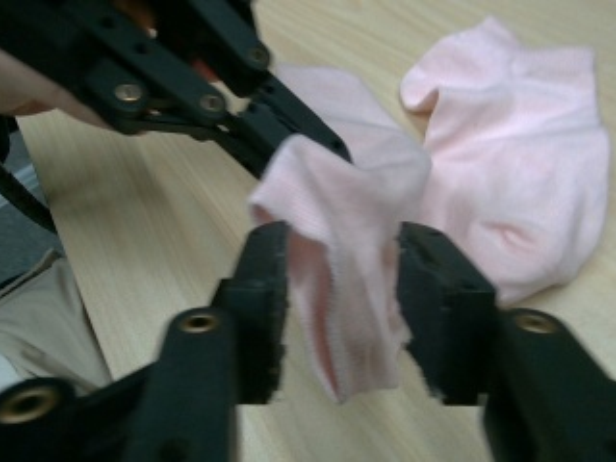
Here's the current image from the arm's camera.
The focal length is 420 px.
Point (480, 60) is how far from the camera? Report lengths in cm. 22.2 centimetres.
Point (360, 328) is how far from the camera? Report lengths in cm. 11.0 centimetres.
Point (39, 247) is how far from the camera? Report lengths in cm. 115.0 centimetres.
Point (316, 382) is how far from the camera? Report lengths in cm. 16.5 centimetres.
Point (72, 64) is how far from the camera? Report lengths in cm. 11.1 centimetres.
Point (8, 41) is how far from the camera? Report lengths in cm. 11.1 centimetres.
